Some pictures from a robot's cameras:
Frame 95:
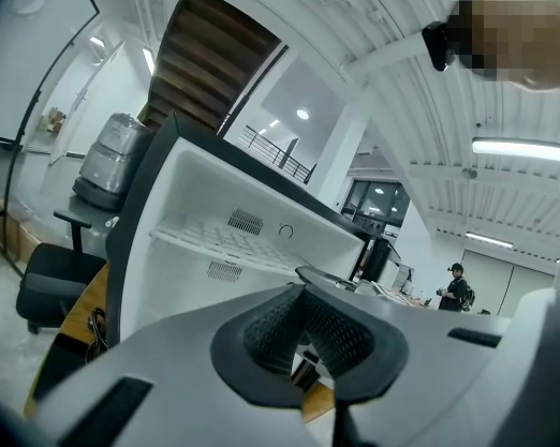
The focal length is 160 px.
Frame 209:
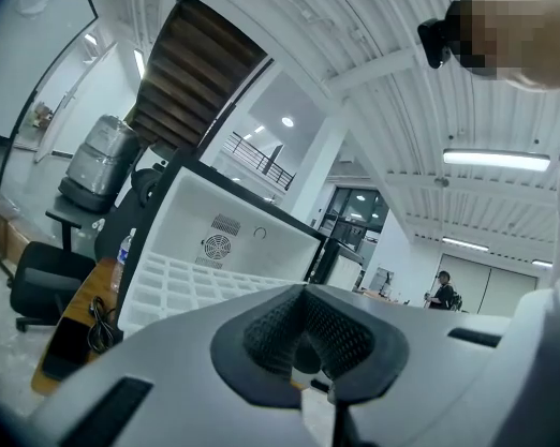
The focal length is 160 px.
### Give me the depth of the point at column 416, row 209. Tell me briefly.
Roughly 307.4 centimeters.

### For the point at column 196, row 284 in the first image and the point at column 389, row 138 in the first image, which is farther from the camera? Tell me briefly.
The point at column 389, row 138 in the first image, I'd say.

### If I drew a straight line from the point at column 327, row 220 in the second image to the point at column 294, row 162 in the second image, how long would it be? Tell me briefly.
Roughly 227.4 centimeters in a straight line.

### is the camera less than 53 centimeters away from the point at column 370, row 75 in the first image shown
no

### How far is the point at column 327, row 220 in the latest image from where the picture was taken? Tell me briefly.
Looks like 478.6 centimeters.

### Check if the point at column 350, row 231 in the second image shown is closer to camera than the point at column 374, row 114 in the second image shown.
no

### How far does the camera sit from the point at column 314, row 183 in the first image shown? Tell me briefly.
Maybe 142.4 centimeters.

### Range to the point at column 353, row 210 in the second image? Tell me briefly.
451.8 centimeters from the camera.

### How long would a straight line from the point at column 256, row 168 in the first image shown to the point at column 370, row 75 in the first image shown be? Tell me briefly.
204.0 centimeters

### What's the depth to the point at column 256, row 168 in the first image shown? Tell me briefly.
Approximately 18.4 centimeters.

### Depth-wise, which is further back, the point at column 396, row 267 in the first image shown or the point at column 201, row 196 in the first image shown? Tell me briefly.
The point at column 396, row 267 in the first image shown, by depth.

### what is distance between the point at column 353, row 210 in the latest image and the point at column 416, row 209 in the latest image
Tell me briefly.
179.9 centimeters or so.

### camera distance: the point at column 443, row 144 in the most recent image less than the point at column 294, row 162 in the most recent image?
yes

